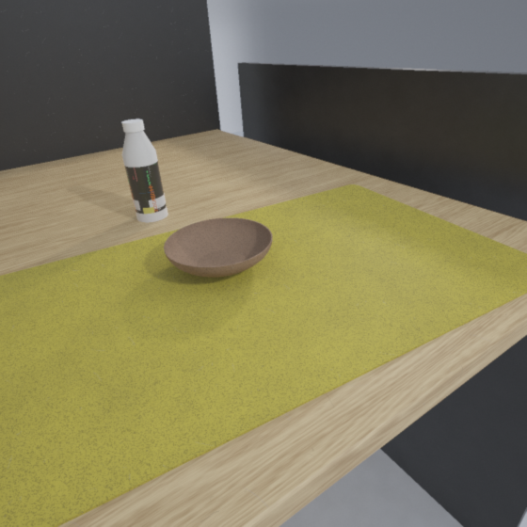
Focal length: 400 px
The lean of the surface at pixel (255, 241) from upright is 52 deg.
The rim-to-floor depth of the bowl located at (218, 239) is 32 mm.
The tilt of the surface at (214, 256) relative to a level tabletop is 1 deg.
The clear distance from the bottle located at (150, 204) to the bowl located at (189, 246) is 130 mm.
